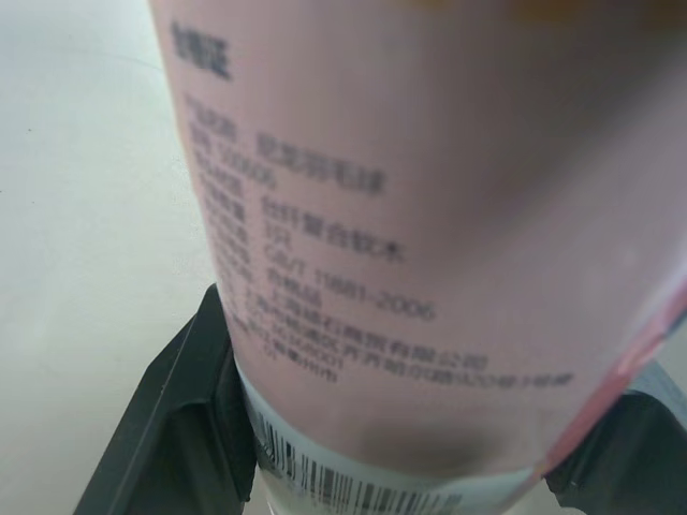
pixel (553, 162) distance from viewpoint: 4.2 cm
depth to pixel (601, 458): 6.3 cm
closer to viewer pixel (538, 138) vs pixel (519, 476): pixel (538, 138)
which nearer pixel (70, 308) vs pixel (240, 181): pixel (240, 181)
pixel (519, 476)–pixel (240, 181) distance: 5.7 cm
